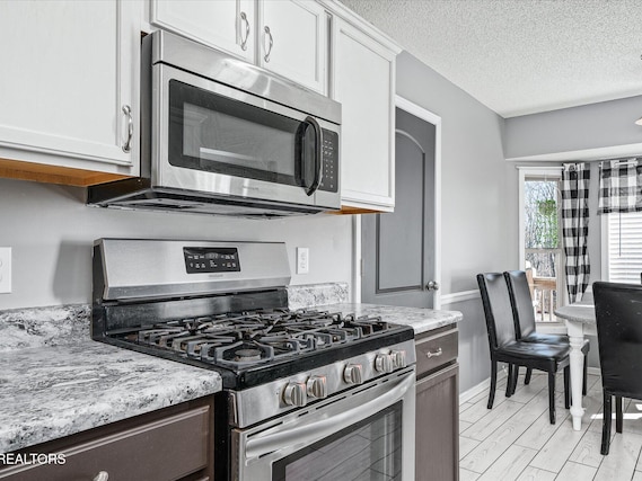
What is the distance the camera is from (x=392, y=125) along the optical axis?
7.16ft

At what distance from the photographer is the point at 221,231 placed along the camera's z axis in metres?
1.82

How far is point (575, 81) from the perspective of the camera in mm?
3603

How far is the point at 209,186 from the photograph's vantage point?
4.36 ft

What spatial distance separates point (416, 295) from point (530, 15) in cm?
175

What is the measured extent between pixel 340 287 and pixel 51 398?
5.26 ft

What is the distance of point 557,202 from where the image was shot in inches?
185

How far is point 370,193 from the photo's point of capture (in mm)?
2047

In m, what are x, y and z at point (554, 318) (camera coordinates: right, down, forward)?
(2.34, 0.78, 4.74)

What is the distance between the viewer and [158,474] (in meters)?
0.92

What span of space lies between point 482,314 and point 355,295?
1.96 metres

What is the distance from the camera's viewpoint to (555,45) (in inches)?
117

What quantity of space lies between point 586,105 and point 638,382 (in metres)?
2.58

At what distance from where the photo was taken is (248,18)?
1.51 m

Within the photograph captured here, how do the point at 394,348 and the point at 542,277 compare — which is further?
the point at 542,277

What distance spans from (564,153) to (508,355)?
207 centimetres

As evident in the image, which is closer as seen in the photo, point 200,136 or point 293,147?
point 200,136

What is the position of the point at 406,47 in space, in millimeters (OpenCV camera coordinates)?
(550, -1237, 3042)

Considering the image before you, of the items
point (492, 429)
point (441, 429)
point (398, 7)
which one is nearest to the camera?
point (441, 429)

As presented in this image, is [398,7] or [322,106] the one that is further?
[398,7]

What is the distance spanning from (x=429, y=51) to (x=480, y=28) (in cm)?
39

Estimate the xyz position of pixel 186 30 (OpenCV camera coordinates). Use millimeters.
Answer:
(-375, -586, 1329)

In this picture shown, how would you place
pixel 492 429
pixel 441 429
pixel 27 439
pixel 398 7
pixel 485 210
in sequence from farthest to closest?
1. pixel 485 210
2. pixel 492 429
3. pixel 398 7
4. pixel 441 429
5. pixel 27 439
